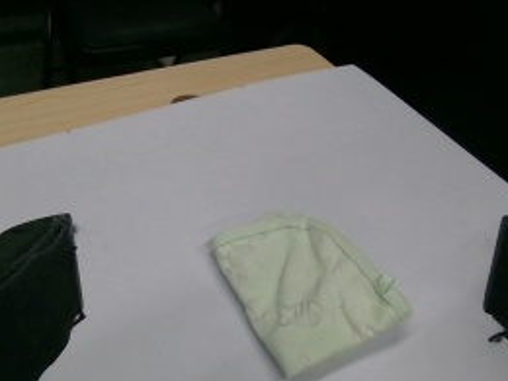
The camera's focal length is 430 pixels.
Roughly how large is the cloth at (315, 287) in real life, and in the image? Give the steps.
Real span ≈ 12.1 cm
Endpoints: (274, 216), (350, 348)
Apparent span = √((350 - 274)² + (348 - 216)²) = 152 px
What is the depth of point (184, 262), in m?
0.330
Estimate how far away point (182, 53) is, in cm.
106.1
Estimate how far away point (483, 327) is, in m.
0.347
